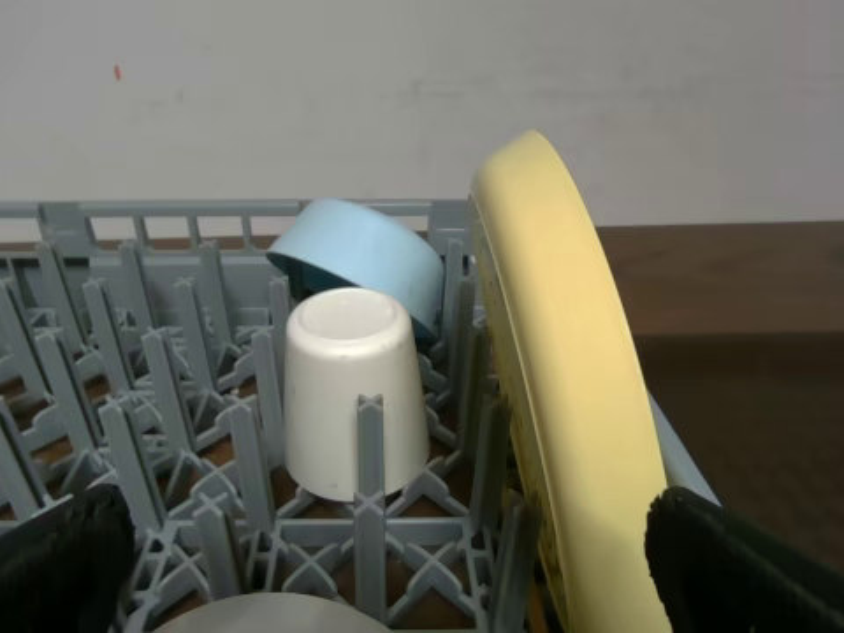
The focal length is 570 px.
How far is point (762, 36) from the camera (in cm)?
53.3
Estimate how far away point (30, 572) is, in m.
0.072
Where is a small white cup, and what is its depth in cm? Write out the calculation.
Position in the image: (350, 340)
Endpoints: (285, 394), (422, 394)
Size in the image = 422 - 285 = 137 px
True size ≈ 6.3 cm
Depth = focal length · true size / size in the image = 570 · 6.3 / 137 = 26.2 cm
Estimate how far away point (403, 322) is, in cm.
25.7
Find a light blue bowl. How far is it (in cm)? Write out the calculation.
Position in the image: (347, 247)
Endpoints: (290, 229), (440, 291)
Size in the image = √((440 - 290)² + (291 - 229)²) = 162 px
True size ≈ 9.7 cm
Depth = focal length · true size / size in the image = 570 · 9.7 / 162 = 34.1 cm
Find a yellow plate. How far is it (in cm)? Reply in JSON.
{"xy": [584, 438], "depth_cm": 12.5}
